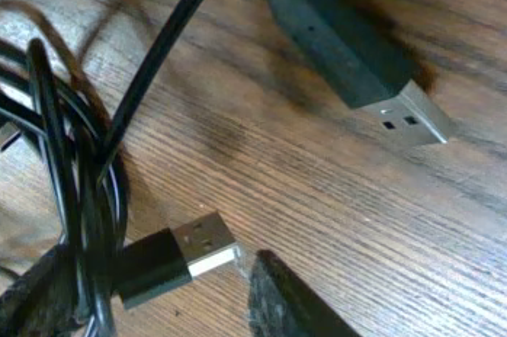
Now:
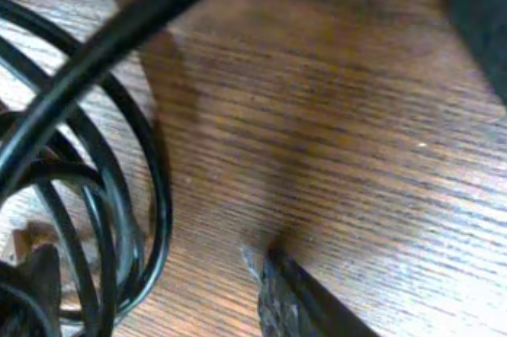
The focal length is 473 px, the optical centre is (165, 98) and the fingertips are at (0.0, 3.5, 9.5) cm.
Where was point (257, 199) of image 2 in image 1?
[248, 228]
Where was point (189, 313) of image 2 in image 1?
[185, 294]
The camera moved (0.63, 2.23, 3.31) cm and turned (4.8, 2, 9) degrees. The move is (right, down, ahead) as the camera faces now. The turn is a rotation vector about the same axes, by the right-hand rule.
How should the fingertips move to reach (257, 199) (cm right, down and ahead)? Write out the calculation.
In image 1: (248, 228)
Lens distortion: small
Without the rotation = (248, 228) rotated by (-4.8, -2, -9) degrees = (256, 257)
Disparity in y = 257 - 199 = 58 px
Pixels from centre = 257 - 98 = 159 px
Depth = (focal length * move down - pixels from centre * move ahead) / disparity = (473 * 2.23 - 159 * 3.31) / 58 = (1054.79 - 526.29) / 58 = 528.5 / 58 = 9.1 cm
Right of the camera = (x - centre x) * depth / focal length = (257 - 165) * 9.1 / 473 = 1.8 cm
Down from the camera = (y - centre y) * depth / focal length = (199 - 98) * 9.1 / 473 = 1.9 cm
From the fingertips = (right, down, depth) - fingertips = (1.8, 1.9, 9.1) - (0.0, 3.5, 9.5) = (1.8, -1.6, -0.4) cm
If I closed now, would that point be between the fingertips? maybe
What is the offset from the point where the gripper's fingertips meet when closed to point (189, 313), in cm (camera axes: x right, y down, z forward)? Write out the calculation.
In image 1: (185, 294)
Lens distortion: small
Without the rotation = (185, 294) rotated by (-4.8, -2, -9) degrees = (204, 337)
Disparity in y = 337 - 313 = 24 px
Pixels from centre = 337 - 98 = 239 px
Depth = (focal length * move down - pixels from centre * move ahead) / disparity = (473 * 2.23 - 239 * 3.31) / 24 = (1054.79 - 791.09) / 24 = 263.7 / 24 = 11.0 cm
Right of the camera = (x - centre x) * depth / focal length = (189 - 165) * 11.0 / 473 = 0.6 cm
Down from the camera = (y - centre y) * depth / focal length = (313 - 98) * 11.0 / 473 = 5.0 cm
From the fingertips = (right, down, depth) - fingertips = (0.6, 5.0, 11.0) - (0.0, 3.5, 9.5) = (0.6, 1.5, 1.5) cm
If I closed now, would that point be between the fingertips? no
